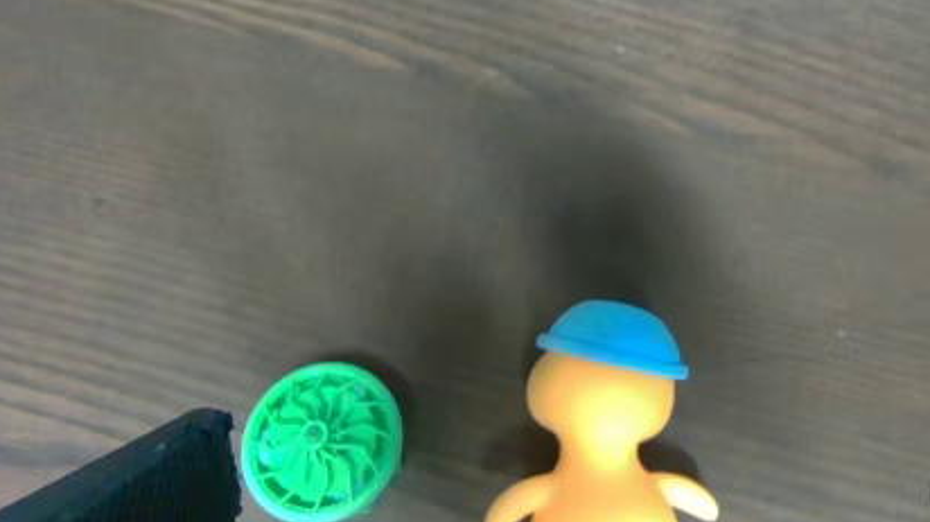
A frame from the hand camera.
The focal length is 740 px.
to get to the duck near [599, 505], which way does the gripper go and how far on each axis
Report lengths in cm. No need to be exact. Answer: Head 1 cm right, 12 cm down and 9 cm forward.
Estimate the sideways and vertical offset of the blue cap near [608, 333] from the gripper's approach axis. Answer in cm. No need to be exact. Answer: To line the gripper up with the blue cap near [608, 333] in its own frame, it should move 1 cm right and 8 cm down.
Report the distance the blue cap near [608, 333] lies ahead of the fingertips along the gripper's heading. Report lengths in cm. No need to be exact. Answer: I'd say 13 cm.
